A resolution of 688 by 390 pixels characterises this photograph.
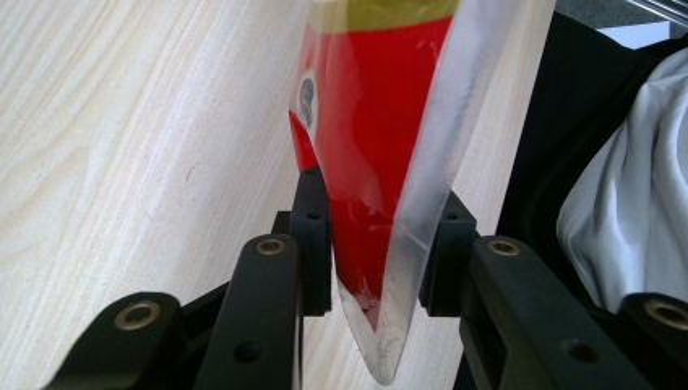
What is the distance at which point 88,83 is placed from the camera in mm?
202

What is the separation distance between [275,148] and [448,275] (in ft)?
0.484

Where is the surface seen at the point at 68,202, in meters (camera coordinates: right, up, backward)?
(-0.148, -0.004, -0.188)

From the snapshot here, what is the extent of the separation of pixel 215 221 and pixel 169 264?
0.105 ft

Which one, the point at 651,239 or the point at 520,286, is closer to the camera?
the point at 520,286

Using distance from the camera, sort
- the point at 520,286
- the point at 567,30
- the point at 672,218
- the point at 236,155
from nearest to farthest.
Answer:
the point at 520,286
the point at 236,155
the point at 672,218
the point at 567,30

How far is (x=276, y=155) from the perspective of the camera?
0.207m

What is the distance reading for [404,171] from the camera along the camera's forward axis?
6.8 cm

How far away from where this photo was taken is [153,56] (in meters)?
0.210

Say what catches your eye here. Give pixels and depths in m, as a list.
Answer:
- bag (374, 122): 0.067 m

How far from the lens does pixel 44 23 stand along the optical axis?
0.206m

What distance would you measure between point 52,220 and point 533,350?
226 millimetres

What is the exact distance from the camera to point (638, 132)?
0.271 meters

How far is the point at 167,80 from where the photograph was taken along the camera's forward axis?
208 mm

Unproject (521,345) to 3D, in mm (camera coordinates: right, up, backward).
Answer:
(27, -23, -54)

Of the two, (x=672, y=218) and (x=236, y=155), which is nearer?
(x=236, y=155)

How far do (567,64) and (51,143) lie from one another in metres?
0.416

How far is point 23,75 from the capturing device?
0.199 metres
